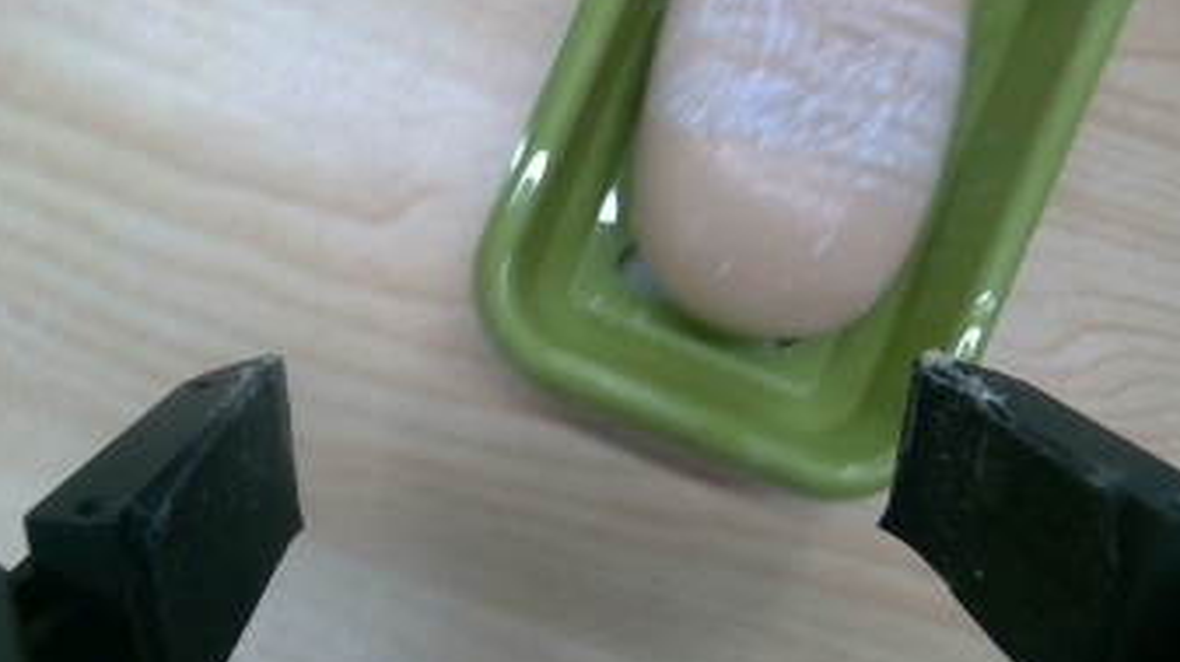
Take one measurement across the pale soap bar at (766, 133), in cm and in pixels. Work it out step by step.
True span: about 5.5 cm
Opposite edges: (641, 118), (943, 156)
Apparent span = sqrt((943 - 641)^2 + (156 - 118)^2) = 304 px
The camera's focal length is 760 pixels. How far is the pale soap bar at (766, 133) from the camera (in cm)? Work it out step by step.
Depth = focal length * true span / apparent span = 760 * 5.5 / 304 = 13.8 cm
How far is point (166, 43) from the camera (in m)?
0.169
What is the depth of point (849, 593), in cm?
17.8
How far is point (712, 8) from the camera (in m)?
0.133
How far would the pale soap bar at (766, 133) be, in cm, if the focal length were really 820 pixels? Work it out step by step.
Depth = focal length * true span / apparent span = 820 * 5.5 / 304 = 14.8 cm
